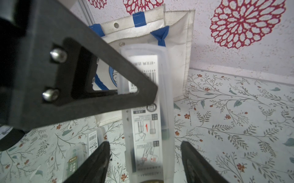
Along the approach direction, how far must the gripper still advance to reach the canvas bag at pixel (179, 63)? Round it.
Roughly 23 cm ahead of the tips.
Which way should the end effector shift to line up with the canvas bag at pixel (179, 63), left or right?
For the canvas bag at pixel (179, 63), it's right.
